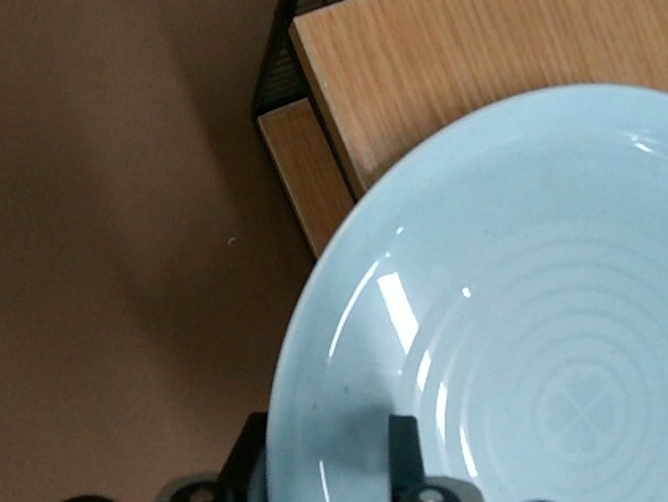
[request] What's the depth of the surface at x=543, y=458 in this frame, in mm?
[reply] 173
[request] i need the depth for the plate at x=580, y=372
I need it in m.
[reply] 0.172
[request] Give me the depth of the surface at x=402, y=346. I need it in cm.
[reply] 16.1
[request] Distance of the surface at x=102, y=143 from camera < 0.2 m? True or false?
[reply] false
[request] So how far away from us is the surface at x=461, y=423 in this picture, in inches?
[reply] 6.6
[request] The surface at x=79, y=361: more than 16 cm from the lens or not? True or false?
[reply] true
